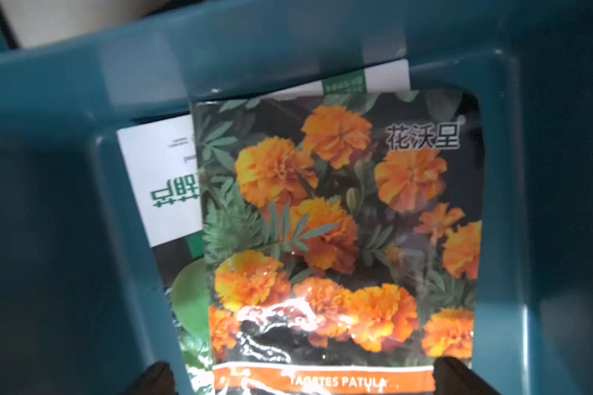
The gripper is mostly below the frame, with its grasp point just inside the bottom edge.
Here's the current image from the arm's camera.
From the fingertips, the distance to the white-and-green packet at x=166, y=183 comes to 91 mm.
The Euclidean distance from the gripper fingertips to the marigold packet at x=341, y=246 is 48 mm.
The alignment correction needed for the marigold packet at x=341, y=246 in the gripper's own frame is 15 mm to the right and 31 mm up.
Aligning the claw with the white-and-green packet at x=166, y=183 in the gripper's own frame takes 58 mm to the left and 51 mm up.
